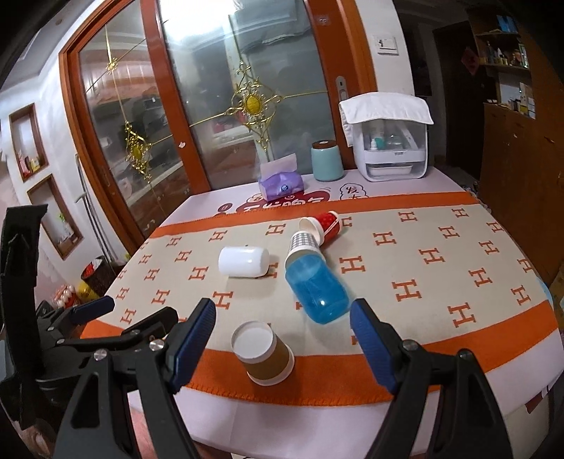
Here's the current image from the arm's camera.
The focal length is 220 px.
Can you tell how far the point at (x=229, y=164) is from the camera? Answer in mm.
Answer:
907mm
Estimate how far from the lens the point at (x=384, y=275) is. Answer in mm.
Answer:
362mm
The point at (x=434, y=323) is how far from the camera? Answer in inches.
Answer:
10.2in
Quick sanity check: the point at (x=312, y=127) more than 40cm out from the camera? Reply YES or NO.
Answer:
YES
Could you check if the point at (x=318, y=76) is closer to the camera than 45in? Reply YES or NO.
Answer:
YES
